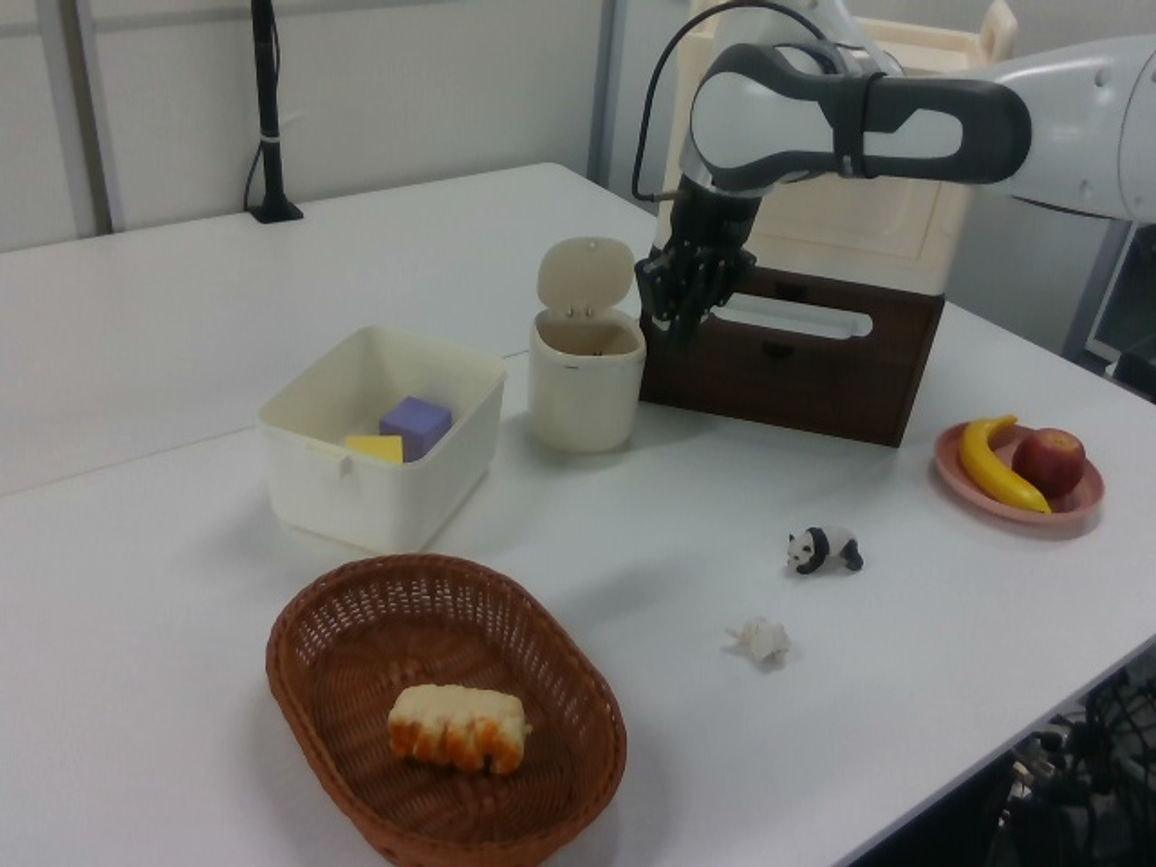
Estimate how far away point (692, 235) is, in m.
0.972
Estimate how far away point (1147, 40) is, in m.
0.645
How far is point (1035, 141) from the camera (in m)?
0.658
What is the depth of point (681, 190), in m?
0.968
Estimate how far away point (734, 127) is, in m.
0.774
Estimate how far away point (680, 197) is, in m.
0.972
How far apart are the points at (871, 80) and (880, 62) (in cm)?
12.6
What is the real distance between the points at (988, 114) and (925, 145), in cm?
4.2
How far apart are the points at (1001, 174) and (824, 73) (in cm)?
17.2
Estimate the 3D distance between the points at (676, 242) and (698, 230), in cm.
2.7
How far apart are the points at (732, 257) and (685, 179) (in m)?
0.101
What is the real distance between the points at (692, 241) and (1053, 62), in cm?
37.4
